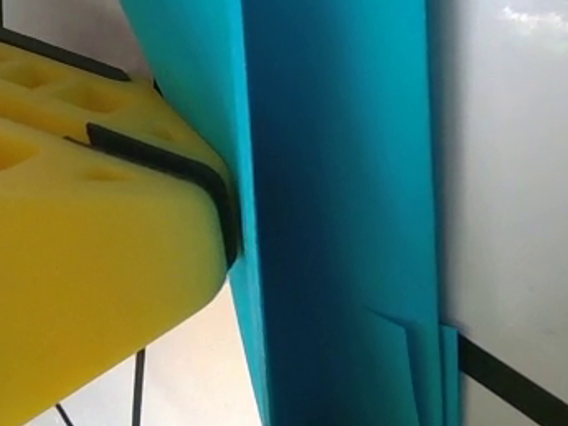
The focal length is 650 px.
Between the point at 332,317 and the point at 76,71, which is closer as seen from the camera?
the point at 332,317

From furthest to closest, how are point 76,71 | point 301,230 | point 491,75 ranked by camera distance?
point 76,71, point 301,230, point 491,75

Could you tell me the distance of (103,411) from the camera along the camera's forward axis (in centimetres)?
16.7

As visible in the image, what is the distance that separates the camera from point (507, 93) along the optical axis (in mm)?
65

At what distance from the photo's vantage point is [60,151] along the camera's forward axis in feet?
0.26

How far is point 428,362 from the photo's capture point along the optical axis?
75mm

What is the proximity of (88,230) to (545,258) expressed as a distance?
4.9cm

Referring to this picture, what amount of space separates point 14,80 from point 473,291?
0.254 feet

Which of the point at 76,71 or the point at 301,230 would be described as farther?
the point at 76,71

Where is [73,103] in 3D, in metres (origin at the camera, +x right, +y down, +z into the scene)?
(-0.033, -0.017, 0.102)

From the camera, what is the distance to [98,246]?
0.244 ft

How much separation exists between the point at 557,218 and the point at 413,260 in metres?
0.02

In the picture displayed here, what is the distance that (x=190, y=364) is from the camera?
0.12 m

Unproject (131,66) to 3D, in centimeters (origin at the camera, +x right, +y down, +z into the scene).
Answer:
(-3.0, -2.9, 12.8)

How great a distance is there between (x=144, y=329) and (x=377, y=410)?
0.102 ft

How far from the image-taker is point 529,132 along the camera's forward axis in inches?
2.50

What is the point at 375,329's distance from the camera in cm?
8.0

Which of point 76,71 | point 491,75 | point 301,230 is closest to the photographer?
point 491,75

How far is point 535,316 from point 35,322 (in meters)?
0.05

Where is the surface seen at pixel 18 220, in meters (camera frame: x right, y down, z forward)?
(-0.029, 0.001, 0.069)

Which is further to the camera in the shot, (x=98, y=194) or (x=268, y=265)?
(x=268, y=265)

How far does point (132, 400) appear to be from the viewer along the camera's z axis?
0.15 meters

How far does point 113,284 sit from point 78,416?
12.5 cm
